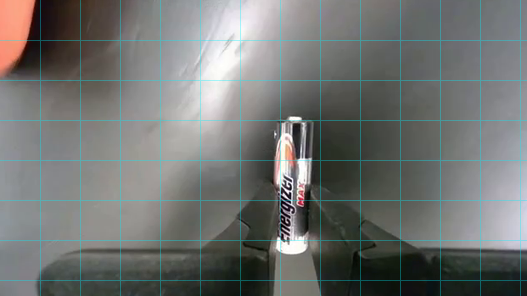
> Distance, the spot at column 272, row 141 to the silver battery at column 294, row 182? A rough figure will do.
That's roughly 27 mm.
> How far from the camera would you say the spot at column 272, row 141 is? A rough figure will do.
Roughly 120 mm from the viewpoint.
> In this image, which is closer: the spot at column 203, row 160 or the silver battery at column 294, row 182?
That would be the silver battery at column 294, row 182.
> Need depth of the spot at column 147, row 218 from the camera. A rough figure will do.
It's roughly 126 mm from the lens.
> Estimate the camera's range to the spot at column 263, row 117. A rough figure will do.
It's about 120 mm away.
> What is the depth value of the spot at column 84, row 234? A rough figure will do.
Depth: 128 mm.
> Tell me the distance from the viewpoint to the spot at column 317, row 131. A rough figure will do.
119 mm, roughly.
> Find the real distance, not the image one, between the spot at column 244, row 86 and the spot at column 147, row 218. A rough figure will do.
Close to 75 mm.
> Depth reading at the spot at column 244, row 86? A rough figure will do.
Depth: 119 mm.
